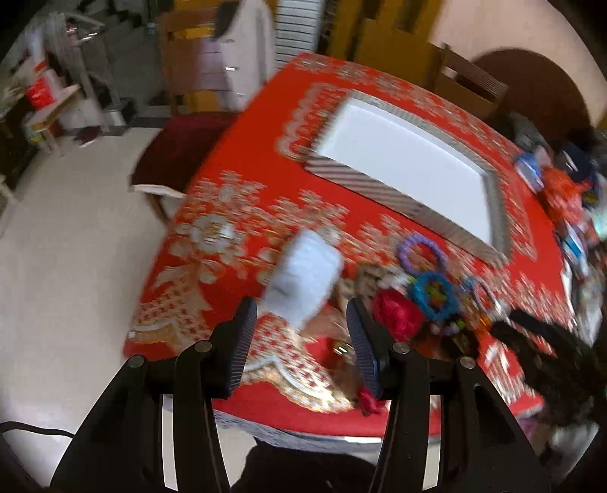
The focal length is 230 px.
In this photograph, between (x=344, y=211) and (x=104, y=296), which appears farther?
(x=104, y=296)

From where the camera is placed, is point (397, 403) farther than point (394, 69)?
No

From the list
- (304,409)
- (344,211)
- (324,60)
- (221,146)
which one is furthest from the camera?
(324,60)

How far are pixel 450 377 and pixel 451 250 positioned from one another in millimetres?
263

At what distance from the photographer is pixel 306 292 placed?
7.55 inches

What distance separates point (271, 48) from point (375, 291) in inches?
36.80

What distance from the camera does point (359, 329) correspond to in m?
0.095

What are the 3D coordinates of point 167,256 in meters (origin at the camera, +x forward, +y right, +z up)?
(0.220, -0.142, -0.009)

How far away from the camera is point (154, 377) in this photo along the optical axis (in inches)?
2.46

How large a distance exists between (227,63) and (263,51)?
147mm

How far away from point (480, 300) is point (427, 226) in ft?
0.427

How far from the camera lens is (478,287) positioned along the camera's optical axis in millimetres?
255

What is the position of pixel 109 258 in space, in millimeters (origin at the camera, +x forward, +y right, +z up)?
(913, -989, -56)

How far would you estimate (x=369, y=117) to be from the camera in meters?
0.370

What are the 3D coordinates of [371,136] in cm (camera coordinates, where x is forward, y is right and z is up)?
(34.2, 11.6, 18.3)

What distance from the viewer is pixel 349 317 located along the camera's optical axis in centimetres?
11.4

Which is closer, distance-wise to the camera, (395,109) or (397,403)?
(397,403)

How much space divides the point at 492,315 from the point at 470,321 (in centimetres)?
5.3

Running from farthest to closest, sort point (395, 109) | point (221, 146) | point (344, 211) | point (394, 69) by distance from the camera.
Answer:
point (394, 69), point (395, 109), point (221, 146), point (344, 211)

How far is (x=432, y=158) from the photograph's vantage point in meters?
0.349

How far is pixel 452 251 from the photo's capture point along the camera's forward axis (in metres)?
0.272

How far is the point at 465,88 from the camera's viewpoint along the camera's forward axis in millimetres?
673

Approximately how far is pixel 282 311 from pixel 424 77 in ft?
3.814
